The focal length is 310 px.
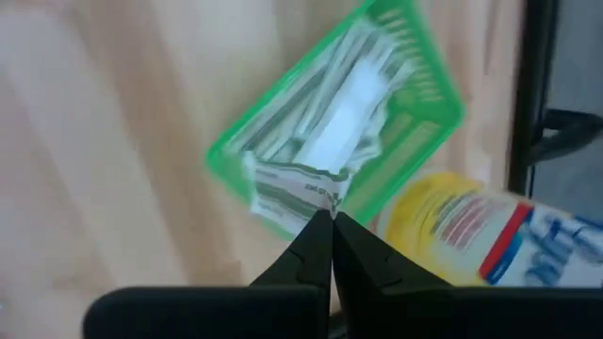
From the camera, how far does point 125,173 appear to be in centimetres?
19.1

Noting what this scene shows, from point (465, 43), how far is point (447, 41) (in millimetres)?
22

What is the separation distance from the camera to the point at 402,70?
8.47 inches

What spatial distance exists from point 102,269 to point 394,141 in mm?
227

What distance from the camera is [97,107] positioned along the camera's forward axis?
17.7cm

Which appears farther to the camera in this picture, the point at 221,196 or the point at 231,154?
the point at 221,196

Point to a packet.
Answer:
[293,192]

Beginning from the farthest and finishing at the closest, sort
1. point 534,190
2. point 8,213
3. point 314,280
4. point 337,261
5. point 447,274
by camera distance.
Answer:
point 534,190 > point 447,274 > point 8,213 > point 337,261 > point 314,280

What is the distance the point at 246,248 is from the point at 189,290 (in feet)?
0.688

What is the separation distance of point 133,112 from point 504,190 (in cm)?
36.9

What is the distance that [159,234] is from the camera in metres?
0.209

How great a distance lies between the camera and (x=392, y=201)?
27.2 centimetres

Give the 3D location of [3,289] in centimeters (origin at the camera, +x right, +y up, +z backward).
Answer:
(-18.0, -7.1, -18.2)

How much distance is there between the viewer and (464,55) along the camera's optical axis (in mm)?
271

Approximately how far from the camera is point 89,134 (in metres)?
0.179

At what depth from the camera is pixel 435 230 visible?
0.232 m

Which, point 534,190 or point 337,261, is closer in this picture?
point 337,261

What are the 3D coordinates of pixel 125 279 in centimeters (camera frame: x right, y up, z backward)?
(-12.2, -7.4, -20.8)
